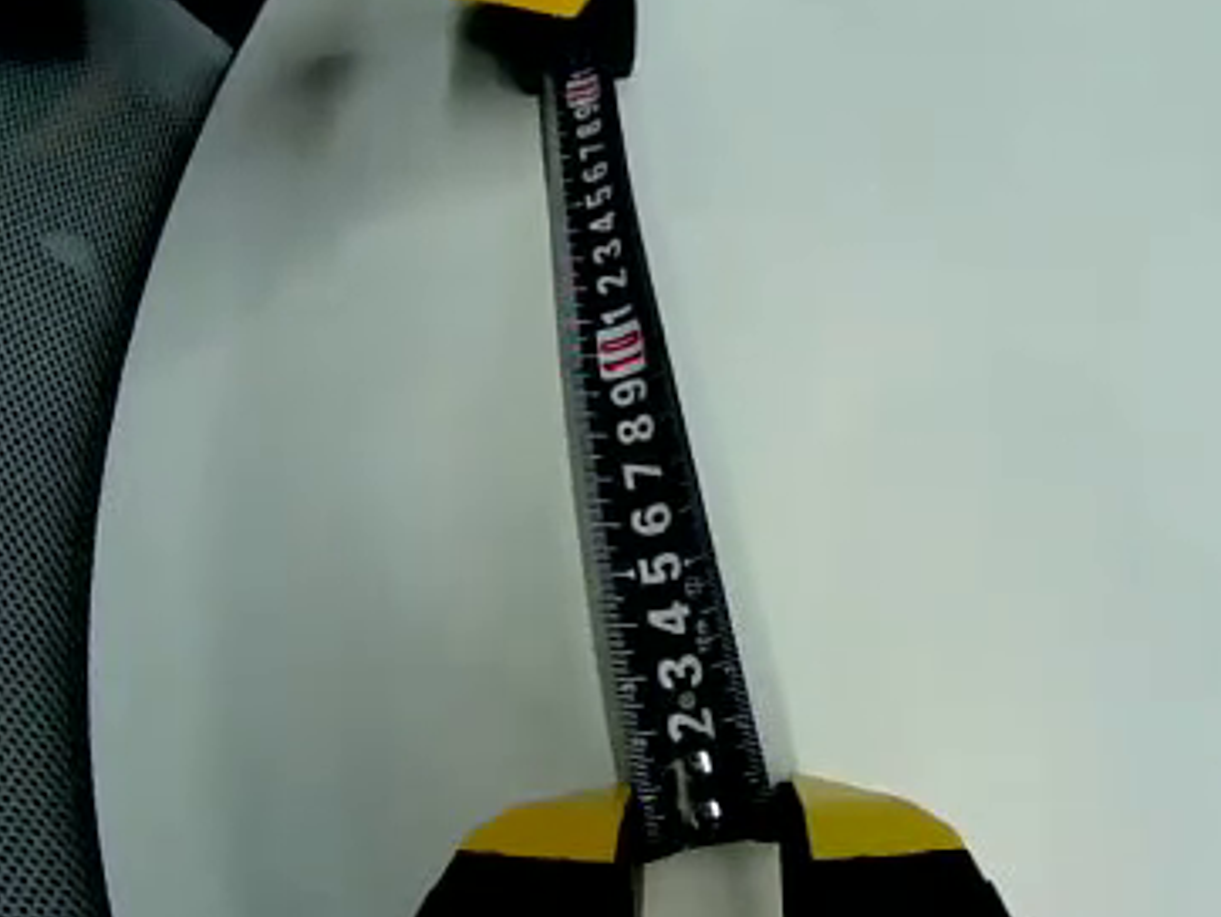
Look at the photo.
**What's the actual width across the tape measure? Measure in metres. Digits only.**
0.025

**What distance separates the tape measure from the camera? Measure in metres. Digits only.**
0.124

